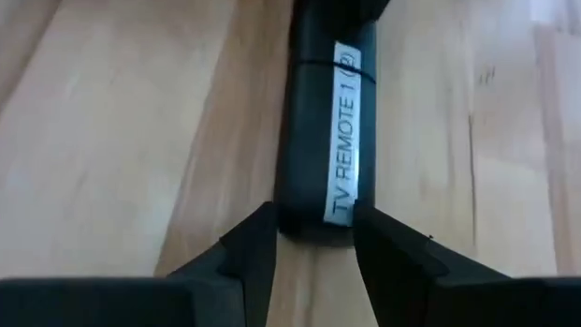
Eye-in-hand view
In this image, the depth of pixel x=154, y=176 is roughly 12.2 cm.
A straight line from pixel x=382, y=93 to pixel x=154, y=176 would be 10.7 cm long.
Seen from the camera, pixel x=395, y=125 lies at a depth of 13.8 cm.
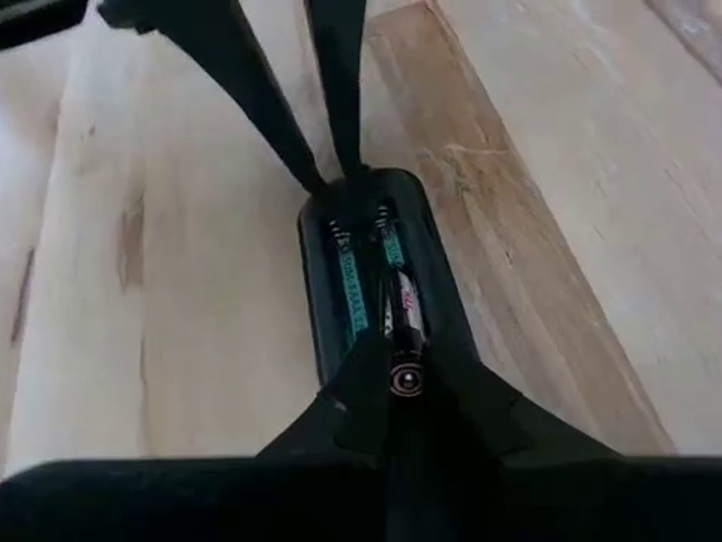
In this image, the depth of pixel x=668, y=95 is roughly 15.6 cm.
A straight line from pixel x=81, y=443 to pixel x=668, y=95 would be 20.8 cm long.
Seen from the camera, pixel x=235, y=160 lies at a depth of 17.9 cm.
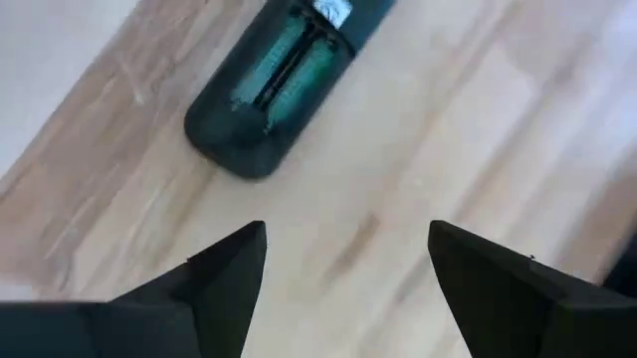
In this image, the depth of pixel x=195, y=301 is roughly 5.9 cm.
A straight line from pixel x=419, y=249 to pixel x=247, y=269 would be 16.1 cm long.
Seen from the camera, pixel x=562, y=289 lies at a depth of 6.1 cm.
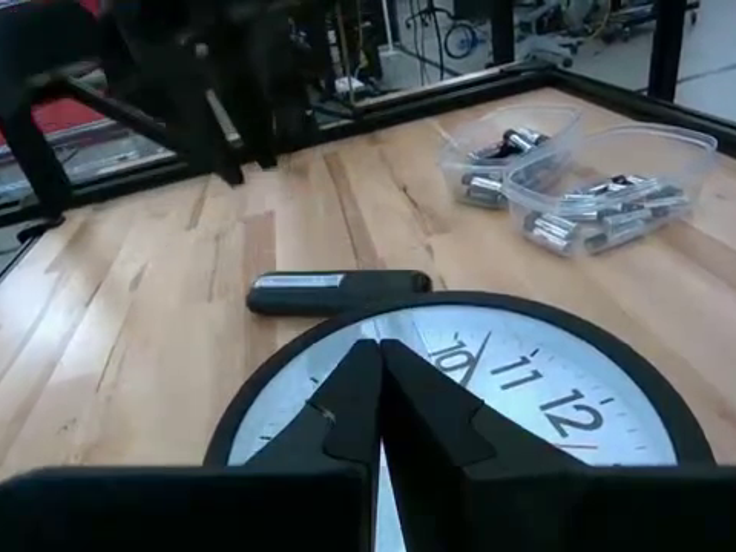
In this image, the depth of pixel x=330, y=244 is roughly 44.7 cm.
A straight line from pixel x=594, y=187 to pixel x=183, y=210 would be 44.2 cm long.
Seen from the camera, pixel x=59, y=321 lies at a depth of 42.6 cm.
